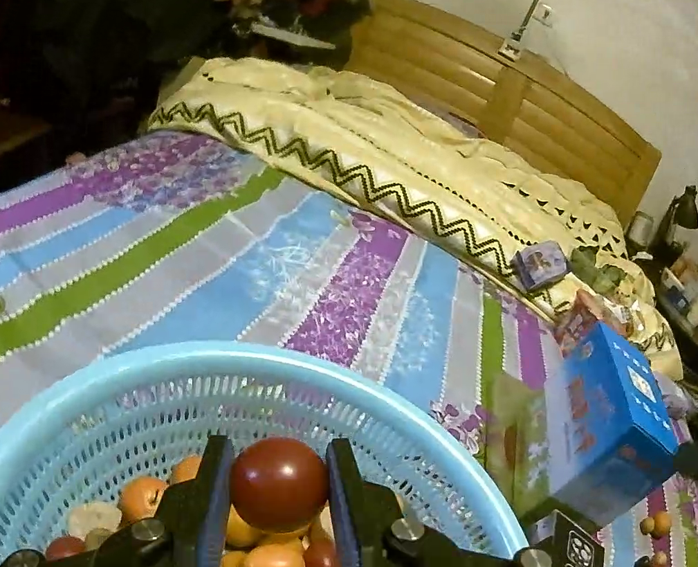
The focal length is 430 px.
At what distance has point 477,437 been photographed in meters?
0.461

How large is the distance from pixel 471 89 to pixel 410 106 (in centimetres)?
50.6

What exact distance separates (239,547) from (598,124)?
194.7 cm

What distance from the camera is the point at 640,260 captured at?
146.2 centimetres

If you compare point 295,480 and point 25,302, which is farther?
point 25,302

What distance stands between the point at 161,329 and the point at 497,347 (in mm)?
488

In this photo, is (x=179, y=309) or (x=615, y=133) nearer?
(x=179, y=309)

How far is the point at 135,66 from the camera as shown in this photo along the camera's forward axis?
96.5cm

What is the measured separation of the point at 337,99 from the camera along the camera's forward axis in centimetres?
128.7

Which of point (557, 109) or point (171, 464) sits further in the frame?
point (557, 109)

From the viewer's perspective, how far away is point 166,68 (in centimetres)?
109.0

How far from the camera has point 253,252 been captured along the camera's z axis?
0.561 meters

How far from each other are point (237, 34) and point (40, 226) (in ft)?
3.604

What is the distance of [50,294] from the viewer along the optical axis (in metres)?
0.359

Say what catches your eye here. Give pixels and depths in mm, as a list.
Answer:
- big bed [162,268]: 460 mm
- wooden headboard [527,88]: 1559 mm
- red fruit [278,482]: 99 mm

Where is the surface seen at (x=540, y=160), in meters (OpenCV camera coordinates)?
(0.826, -0.541, 1.644)

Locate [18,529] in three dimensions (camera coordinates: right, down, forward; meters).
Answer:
(-0.173, 0.127, 0.146)

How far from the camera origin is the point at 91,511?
20.2cm
